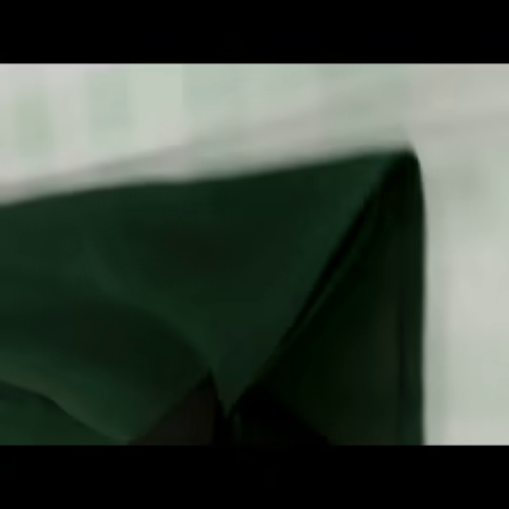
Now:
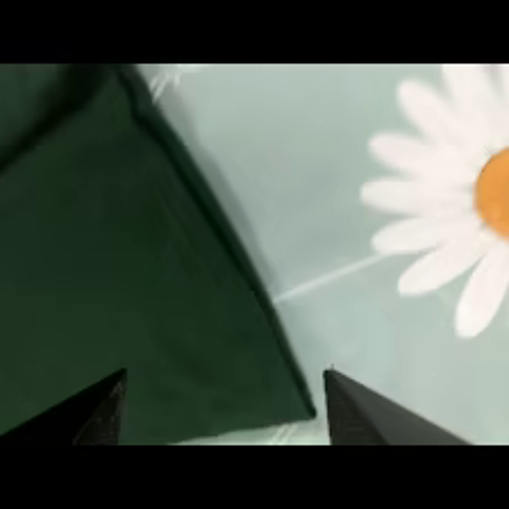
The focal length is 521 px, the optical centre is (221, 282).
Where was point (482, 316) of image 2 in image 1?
out of view
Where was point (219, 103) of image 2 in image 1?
out of view
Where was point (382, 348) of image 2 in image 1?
out of view
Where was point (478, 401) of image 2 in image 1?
out of view
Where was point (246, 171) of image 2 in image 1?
out of view
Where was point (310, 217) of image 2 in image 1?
out of view
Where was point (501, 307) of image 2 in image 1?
out of view
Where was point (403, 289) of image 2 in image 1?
out of view
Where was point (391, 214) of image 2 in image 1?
out of view
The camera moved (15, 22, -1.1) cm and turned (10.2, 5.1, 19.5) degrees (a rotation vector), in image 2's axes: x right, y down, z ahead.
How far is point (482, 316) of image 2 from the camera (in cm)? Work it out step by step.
Same point in image 1: out of view, so can't triangulate
Depth by eye ~ 21.4 cm
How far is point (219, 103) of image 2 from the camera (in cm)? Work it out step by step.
Same point in image 1: out of view, so can't triangulate
Depth by eye ~ 24.3 cm
